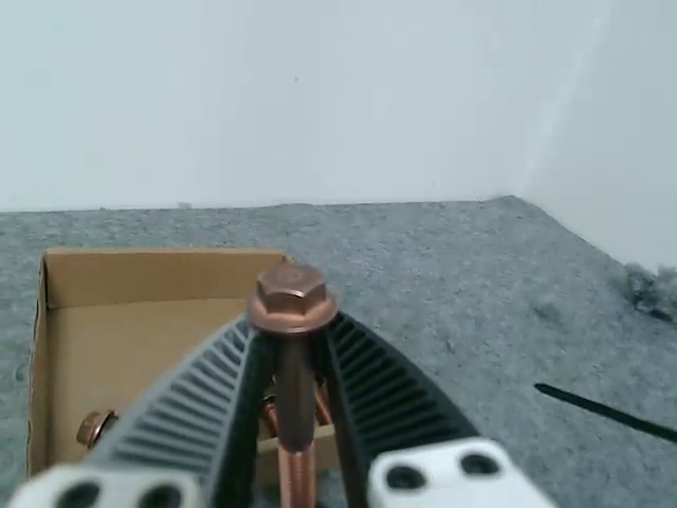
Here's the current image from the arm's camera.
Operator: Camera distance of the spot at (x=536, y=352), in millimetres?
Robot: 412
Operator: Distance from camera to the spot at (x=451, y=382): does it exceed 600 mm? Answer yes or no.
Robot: no
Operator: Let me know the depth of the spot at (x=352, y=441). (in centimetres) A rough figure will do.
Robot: 8
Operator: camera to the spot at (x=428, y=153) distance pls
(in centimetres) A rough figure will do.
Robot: 60
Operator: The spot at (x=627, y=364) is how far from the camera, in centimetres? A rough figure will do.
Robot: 44
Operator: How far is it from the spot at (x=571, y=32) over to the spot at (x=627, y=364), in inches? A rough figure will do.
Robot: 17
